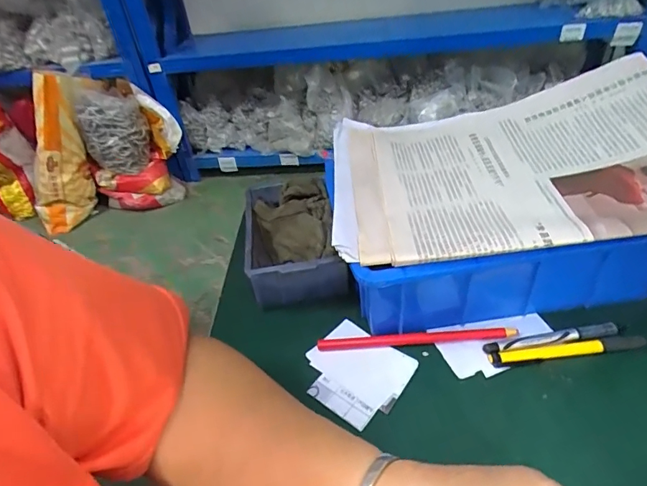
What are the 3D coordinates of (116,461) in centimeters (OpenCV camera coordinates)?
(-11.0, 11.5, 22.6)

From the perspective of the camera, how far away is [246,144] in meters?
2.558

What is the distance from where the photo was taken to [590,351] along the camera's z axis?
0.343m

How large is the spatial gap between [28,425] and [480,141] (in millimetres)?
396

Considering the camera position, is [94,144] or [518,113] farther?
[94,144]

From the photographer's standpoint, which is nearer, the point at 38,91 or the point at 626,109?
the point at 626,109

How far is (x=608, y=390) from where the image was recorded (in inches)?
12.85

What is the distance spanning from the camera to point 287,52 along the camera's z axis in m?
2.520

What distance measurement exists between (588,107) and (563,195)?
108 mm

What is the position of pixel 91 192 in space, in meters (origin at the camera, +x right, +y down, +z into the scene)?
(-1.326, -0.287, 2.432)

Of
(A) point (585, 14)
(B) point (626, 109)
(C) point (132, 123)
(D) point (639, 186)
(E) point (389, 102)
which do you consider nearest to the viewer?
(D) point (639, 186)

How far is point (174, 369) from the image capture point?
0.815 ft

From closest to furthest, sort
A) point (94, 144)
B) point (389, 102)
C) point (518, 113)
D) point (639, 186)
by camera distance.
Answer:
point (639, 186)
point (518, 113)
point (389, 102)
point (94, 144)

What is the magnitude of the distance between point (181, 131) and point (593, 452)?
9.221 ft

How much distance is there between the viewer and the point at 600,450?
0.985 ft

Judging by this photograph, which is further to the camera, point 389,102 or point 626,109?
point 389,102

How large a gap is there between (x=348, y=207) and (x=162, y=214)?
2.136 metres

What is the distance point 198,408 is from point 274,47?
8.444 ft

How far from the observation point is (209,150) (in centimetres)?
262.7

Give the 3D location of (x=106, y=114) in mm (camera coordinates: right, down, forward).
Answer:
(-1285, -760, 2519)

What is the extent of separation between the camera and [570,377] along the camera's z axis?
1.091 feet

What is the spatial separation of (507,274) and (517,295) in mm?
38

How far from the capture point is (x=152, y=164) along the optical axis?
2.498 meters
